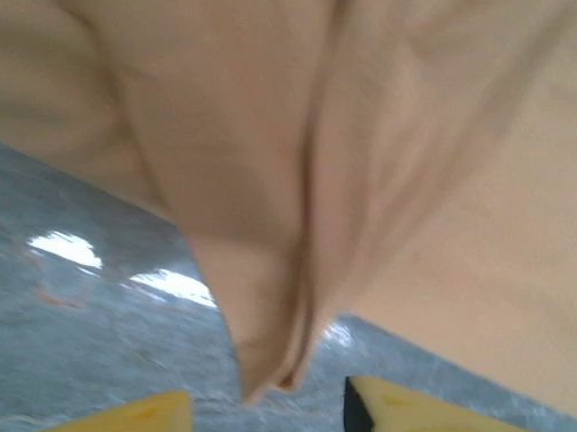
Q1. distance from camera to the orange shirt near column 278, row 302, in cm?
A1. 14.1 centimeters.

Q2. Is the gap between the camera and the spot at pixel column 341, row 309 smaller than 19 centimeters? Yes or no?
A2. Yes.

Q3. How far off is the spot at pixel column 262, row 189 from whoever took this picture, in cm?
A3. 12.8 centimeters.

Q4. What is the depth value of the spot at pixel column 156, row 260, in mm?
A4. 127 millimeters.

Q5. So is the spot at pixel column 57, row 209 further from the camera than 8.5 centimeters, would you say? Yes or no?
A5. Yes.

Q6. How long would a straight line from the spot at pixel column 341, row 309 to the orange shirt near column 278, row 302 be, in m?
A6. 0.022 meters.

